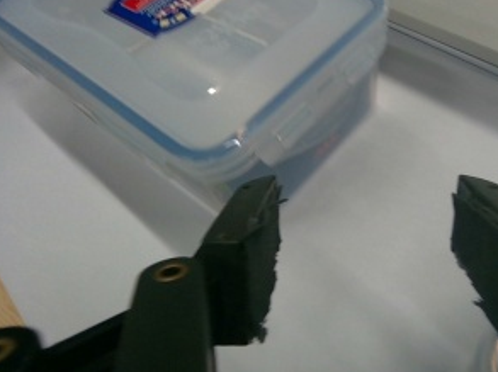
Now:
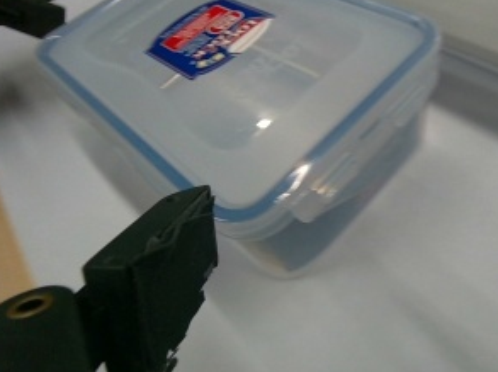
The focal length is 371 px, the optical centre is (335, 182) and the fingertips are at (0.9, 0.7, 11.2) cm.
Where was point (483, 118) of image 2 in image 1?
[428, 87]
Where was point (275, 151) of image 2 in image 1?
[236, 101]
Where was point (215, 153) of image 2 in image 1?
[179, 103]
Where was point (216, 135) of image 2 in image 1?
[180, 87]
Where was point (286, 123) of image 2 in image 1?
[247, 76]
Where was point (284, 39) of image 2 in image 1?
[244, 3]
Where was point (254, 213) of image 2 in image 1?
[217, 154]
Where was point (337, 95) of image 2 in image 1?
[294, 53]
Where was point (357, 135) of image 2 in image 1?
[315, 87]
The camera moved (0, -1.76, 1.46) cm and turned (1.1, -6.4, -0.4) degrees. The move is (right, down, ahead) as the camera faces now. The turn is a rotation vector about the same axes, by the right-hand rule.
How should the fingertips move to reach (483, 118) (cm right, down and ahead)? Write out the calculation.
In image 1: (428, 87)
Lens distortion: small
Without the rotation = (428, 87) rotated by (-1.1, 6.4, 0.4) degrees = (474, 92)
Disparity in y = 92 − 118 = -26 px
Pixels from centre = 92 − 182 = -90 px
Depth = (focal length × move down − pixels from centre × move ahead) / disparity = (371 × (-1.76) − (-90) × 1.46) / (-26) = (-652.96 − (-131.4)) / (-26) = -521.56 / (-26) = 20.1 cm
Right of the camera = (x − centre x) × depth / focal length = (483 − 335) × 20.1 / 371 = 8.0 cm
Down from the camera = (y − centre y) × depth / focal length = (118 − 182) × 20.1 / 371 = -3.5 cm
Offset = (right, down, depth) − fingertips = (8.0, -3.5, 20.1) − (0.9, 0.7, 11.2) = (7.1, -4.2, 8.9) cm
Is that point where the fingertips would close? no
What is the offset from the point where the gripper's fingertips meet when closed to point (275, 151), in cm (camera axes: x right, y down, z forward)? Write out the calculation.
In image 1: (236, 101)
Lens distortion: small
Without the rotation = (236, 101) rotated by (-1.1, 6.4, 0.4) degrees = (280, 110)
Disparity in y = 110 − 151 = -41 px
Pixels from centre = 110 − 182 = -72 px
Depth = (focal length × move down − pixels from centre × move ahead) / disparity = (371 × (-1.76) − (-72) × 1.46) / (-41) = (-652.96 − (-105.12)) / (-41) = -547.84 / (-41) = 13.4 cm
Right of the camera = (x − centre x) × depth / focal length = (275 − 335) × 13.4 / 371 = -2.2 cm
Down from the camera = (y − centre y) × depth / focal length = (151 − 182) × 13.4 / 371 = -1.1 cm
Offset = (right, down, depth) − fingertips = (-2.2, -1.1, 13.4) − (0.9, 0.7, 11.2) = (-3.1, -1.8, 2.2) cm
Is that point where the fingertips would close? no
